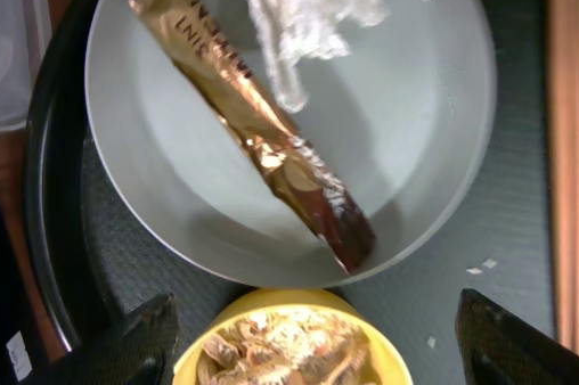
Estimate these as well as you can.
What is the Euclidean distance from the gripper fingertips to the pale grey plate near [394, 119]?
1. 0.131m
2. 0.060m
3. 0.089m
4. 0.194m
1
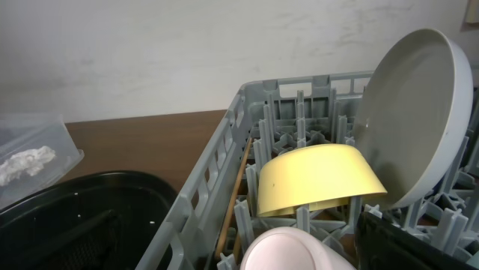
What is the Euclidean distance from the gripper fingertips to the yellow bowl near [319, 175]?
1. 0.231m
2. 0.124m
2
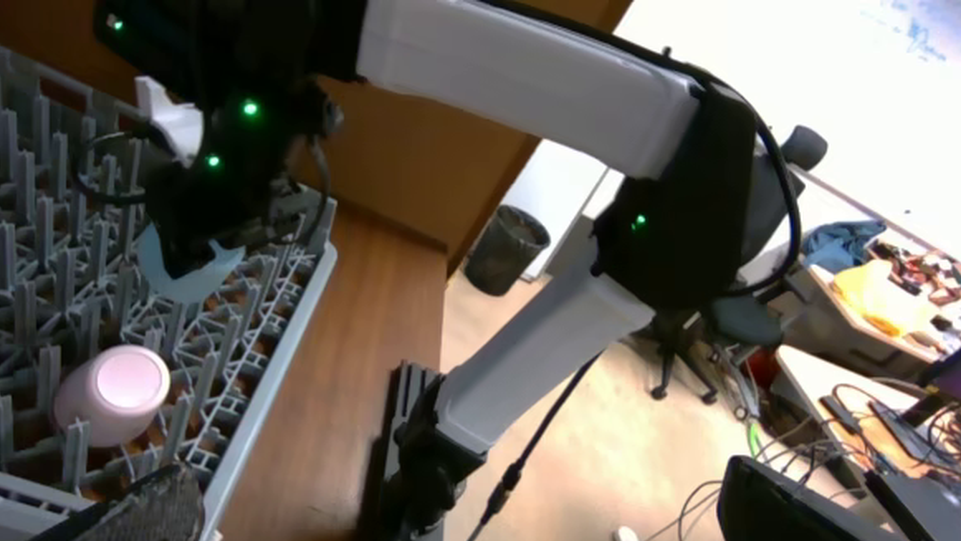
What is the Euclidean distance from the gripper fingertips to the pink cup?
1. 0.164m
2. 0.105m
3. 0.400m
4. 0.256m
3
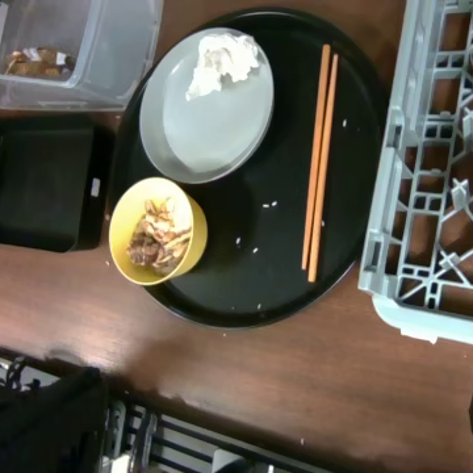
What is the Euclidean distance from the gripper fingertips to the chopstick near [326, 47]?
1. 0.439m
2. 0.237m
1
